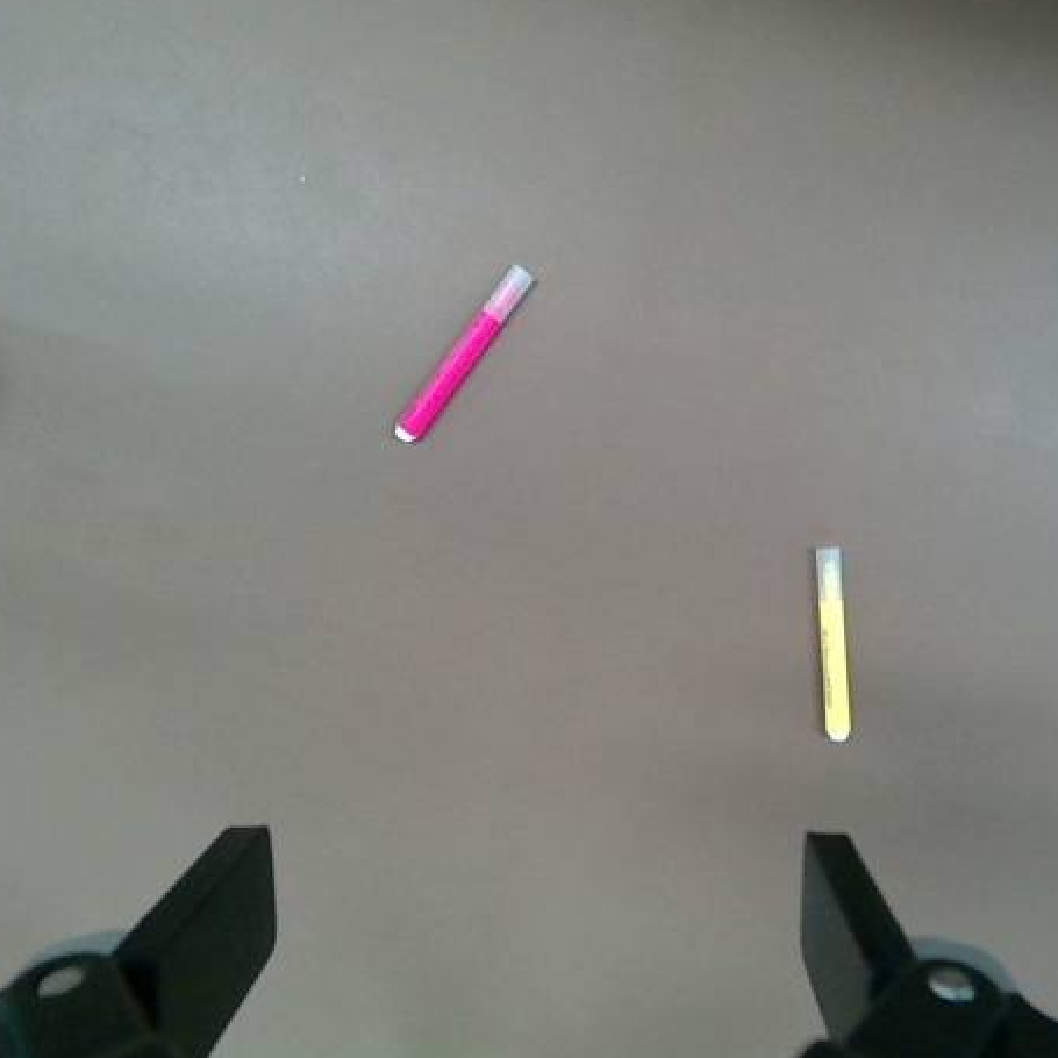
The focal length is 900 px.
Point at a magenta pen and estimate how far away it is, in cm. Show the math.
Location: (512, 289)
Opposite edges: (401, 440), (525, 272)
Span in the image = sqrt((525 - 401)^2 + (440 - 272)^2) = 209 px
Real span ≈ 13.4 cm
Depth = focal length * real span / span in the image = 900 * 13.4 / 209 = 57.7 cm
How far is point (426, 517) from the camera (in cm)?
59.7
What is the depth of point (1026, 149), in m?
0.567
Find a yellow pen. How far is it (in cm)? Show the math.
Location: (826, 559)
Opposite edges: (828, 547), (839, 740)
Span in the image = sqrt((839 - 828)^2 + (740 - 547)^2) = 193 px
Real span ≈ 13.2 cm
Depth = focal length * real span / span in the image = 900 * 13.2 / 193 = 61.6 cm
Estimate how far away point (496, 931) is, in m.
0.636
